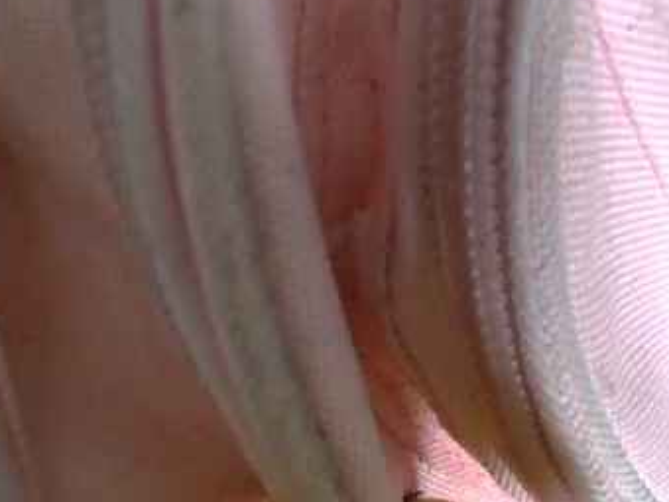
how far away is the spot at <471, 373> from the camera in this shot
About 8.0 cm
please estimate depth for the spot at <237, 312>
About 6.7 cm
What distance separates the spot at <298, 268> from the camera?
About 6.7 cm
Compute the depth of the spot at <254, 323> in camera coordinates.
About 6.7 cm
I'd like to know the distance between the spot at <280, 382> and the spot at <471, 373>.
About 2.2 cm
Give the depth of the spot at <280, 382> relative to the camera.
About 6.8 cm
What is the depth value of the spot at <292, 382>?
About 6.9 cm
